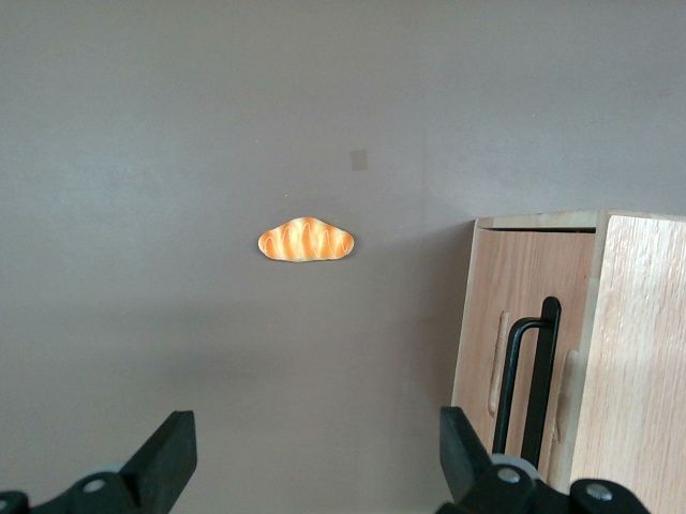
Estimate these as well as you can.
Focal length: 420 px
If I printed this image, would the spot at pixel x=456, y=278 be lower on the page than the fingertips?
no
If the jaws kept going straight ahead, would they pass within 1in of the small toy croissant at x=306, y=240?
no
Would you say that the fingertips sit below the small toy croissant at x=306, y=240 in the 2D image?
yes
